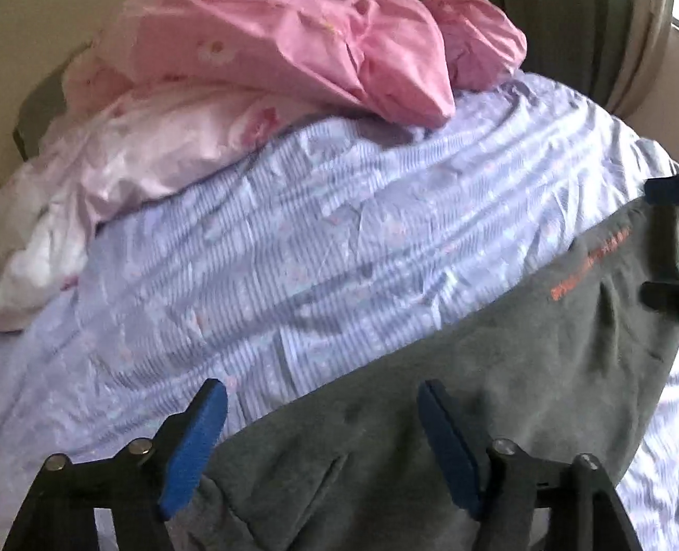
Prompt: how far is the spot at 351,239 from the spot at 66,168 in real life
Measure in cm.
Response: 50.5 cm

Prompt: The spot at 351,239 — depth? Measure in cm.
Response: 30.3 cm

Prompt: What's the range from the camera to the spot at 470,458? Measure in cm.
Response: 6.8 cm

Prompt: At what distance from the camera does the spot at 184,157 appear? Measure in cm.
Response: 39.2 cm

